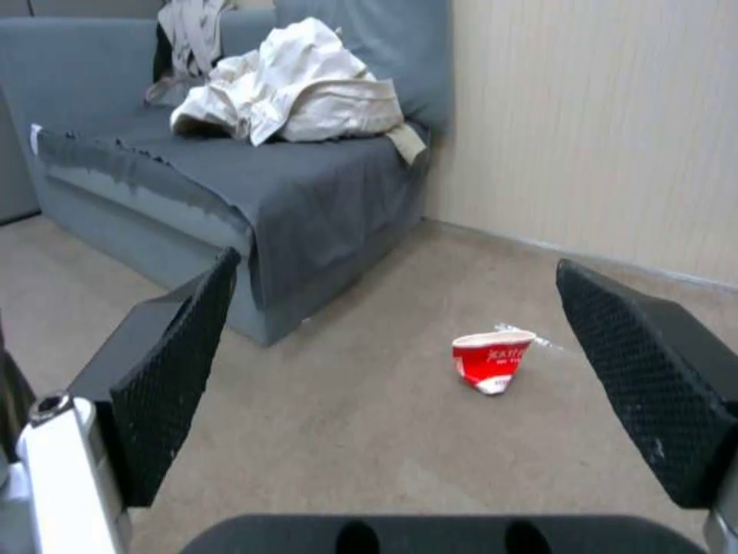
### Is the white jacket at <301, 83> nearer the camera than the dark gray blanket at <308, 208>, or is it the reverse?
dark gray blanket

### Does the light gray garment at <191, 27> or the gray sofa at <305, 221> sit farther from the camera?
light gray garment

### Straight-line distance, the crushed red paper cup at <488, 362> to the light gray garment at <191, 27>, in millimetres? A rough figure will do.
1503

